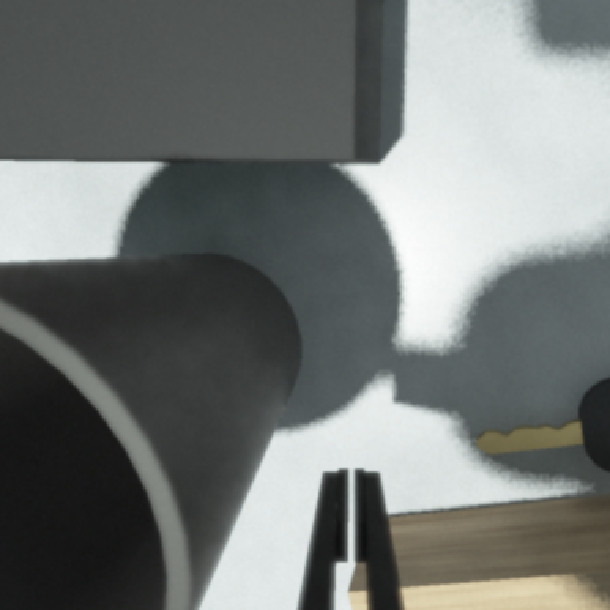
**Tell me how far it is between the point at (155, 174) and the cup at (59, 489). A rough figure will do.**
0.08 m

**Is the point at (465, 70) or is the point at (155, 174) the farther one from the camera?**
the point at (155, 174)

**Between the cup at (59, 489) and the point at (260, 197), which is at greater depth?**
the point at (260, 197)

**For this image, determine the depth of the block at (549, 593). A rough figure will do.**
0.13 m

